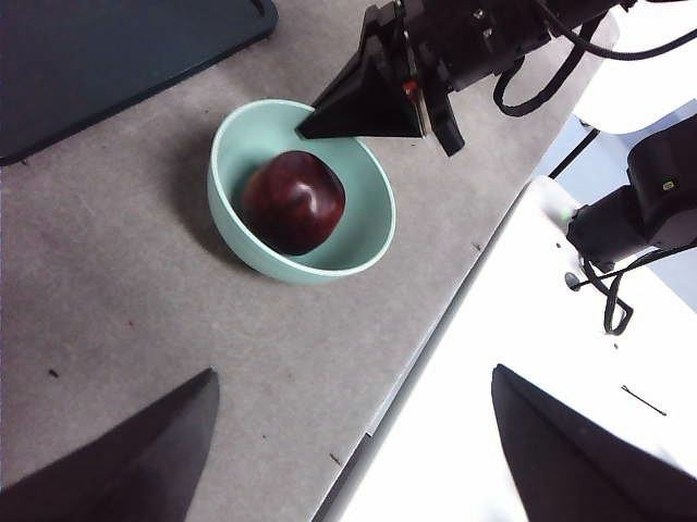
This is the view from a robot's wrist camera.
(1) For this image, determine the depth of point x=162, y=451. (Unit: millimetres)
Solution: Estimated at 93 millimetres.
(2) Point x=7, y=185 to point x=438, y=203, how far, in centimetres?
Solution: Just about 30.4 centimetres.
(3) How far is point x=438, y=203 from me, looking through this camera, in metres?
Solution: I'd estimate 0.426 metres.
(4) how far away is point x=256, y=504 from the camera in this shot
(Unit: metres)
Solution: Its depth is about 0.267 metres.
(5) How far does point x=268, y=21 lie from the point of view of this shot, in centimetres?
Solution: It's roughly 40.7 centimetres from the lens.
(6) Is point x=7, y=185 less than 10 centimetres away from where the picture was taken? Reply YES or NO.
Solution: NO
